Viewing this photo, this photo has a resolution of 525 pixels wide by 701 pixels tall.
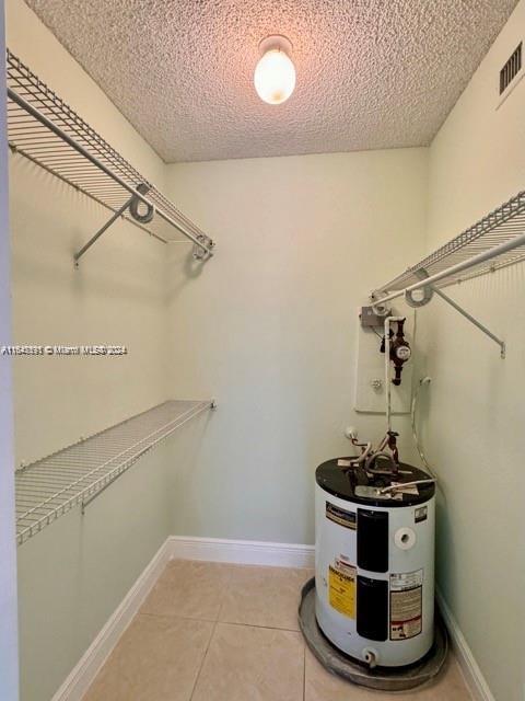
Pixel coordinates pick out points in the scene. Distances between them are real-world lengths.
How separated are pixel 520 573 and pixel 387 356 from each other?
98 centimetres

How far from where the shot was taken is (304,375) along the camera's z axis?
2.03 meters

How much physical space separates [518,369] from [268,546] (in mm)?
1691

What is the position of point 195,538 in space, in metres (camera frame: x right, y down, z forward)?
(-0.42, 1.17, 2.15)

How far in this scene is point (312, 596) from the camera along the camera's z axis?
1.85 m

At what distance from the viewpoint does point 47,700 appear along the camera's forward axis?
1183 mm

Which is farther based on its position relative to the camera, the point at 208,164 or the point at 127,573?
the point at 208,164

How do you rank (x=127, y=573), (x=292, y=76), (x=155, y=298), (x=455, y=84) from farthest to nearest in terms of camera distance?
(x=155, y=298)
(x=127, y=573)
(x=455, y=84)
(x=292, y=76)

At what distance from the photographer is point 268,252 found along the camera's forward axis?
2.03m

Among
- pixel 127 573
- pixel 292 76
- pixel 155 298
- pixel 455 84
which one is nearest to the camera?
pixel 292 76

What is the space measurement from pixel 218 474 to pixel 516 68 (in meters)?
2.23

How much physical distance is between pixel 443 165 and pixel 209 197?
1.26 meters

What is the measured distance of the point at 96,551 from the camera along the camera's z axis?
57.1 inches

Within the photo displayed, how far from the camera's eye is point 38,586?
114cm

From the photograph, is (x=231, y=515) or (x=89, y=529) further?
(x=231, y=515)

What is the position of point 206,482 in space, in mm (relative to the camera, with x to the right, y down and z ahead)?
(-349, 816, 2139)

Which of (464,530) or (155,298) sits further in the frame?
(155,298)

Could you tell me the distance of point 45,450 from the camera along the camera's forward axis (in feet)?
3.85

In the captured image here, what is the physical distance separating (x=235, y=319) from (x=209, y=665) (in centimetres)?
164

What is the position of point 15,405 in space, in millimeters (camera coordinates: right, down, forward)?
(-761, 170, 1065)

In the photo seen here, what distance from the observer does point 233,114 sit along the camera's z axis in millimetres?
1621

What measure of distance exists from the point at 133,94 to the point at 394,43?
1062 millimetres

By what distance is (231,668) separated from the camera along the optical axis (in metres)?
1.45
